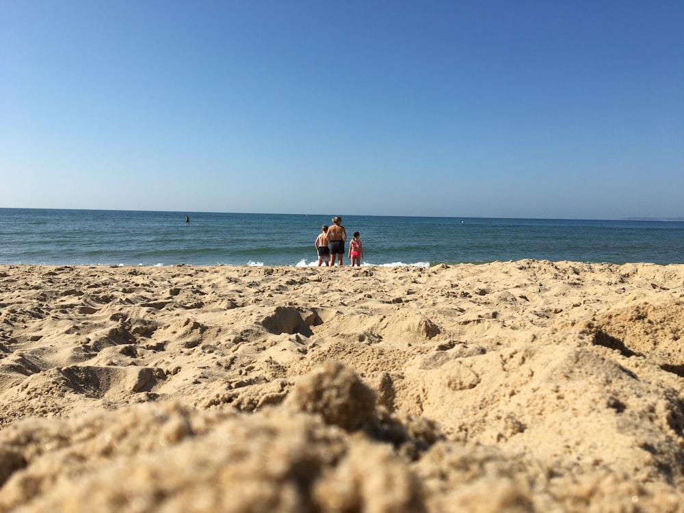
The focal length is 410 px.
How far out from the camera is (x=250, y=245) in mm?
20703

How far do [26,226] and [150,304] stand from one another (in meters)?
32.2

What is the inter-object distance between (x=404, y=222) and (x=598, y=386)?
69.6 meters

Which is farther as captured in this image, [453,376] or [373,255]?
[373,255]

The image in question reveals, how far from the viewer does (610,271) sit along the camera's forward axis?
841 cm

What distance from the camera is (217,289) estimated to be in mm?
6719

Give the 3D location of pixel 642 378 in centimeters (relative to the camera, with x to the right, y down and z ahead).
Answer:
(155, 63, 211)

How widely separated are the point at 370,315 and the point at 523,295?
251 centimetres

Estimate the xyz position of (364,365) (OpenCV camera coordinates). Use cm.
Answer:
(16, 80, 301)

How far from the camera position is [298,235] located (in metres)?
29.6

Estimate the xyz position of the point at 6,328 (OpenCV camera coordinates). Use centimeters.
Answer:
(-354, 76, 433)

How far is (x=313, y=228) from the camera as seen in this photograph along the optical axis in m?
44.8

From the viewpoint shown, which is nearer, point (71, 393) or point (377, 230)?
point (71, 393)

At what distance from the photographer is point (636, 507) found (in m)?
0.99

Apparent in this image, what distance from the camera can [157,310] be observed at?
521cm

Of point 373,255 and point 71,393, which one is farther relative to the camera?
point 373,255

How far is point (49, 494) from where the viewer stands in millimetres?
879

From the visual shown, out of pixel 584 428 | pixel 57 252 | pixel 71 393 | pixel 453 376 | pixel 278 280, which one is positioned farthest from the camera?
pixel 57 252

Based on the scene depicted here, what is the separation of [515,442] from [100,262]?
596 inches

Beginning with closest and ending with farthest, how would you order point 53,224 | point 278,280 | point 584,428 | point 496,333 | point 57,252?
point 584,428, point 496,333, point 278,280, point 57,252, point 53,224

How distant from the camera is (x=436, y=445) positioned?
115 cm

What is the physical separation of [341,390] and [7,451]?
3.06ft

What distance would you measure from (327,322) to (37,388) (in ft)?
9.10
